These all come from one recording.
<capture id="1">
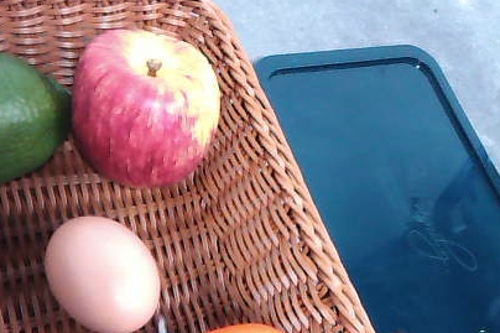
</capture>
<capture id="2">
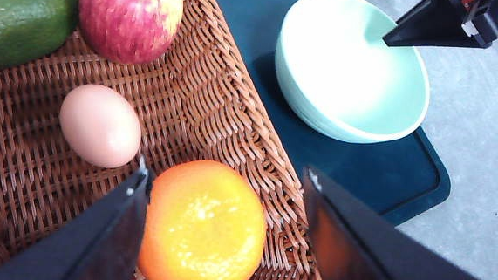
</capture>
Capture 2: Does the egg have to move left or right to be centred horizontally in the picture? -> right
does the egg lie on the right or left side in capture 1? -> left
